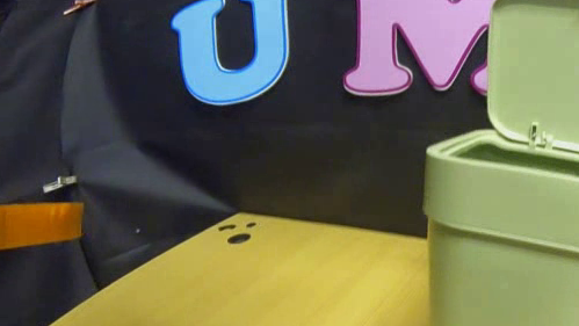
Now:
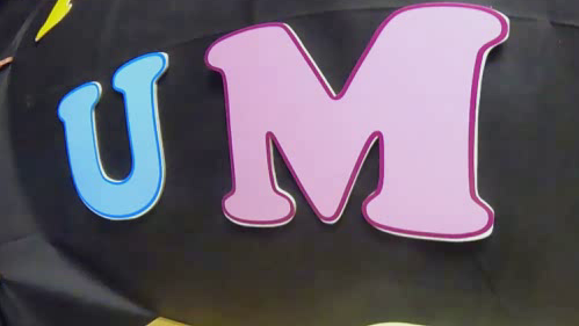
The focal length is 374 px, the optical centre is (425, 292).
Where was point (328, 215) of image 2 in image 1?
[441, 83]
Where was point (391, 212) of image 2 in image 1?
[491, 83]
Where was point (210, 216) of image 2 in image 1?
[326, 95]
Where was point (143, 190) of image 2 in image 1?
[262, 75]
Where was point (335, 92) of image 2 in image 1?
out of view
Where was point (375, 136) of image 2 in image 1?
[484, 28]
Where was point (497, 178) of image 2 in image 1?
hidden
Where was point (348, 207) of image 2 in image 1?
[459, 76]
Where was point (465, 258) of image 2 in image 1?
hidden
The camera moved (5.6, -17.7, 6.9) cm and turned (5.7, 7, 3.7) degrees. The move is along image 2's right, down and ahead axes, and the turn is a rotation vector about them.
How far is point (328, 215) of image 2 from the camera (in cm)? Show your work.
Same point in image 1: (441, 83)
Lens distortion: too large to triangulate
Depth by eye ≈ 41.7 cm
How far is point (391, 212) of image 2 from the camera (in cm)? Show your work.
Same point in image 1: (491, 83)
Lens distortion: too large to triangulate
Depth by eye ≈ 40.2 cm
